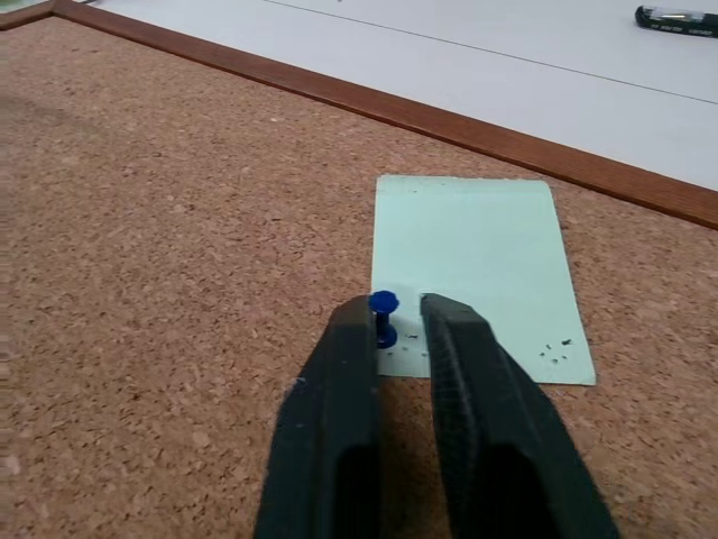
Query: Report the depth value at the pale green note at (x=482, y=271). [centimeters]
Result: 11.6 cm
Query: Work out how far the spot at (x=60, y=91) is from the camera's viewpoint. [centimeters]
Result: 18.7 cm
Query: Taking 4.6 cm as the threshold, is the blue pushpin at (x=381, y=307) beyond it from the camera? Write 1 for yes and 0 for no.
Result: 1
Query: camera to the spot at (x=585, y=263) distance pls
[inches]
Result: 4.7 in
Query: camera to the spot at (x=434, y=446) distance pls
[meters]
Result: 0.086 m
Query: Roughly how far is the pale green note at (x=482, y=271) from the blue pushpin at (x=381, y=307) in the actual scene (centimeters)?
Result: 3.7 cm
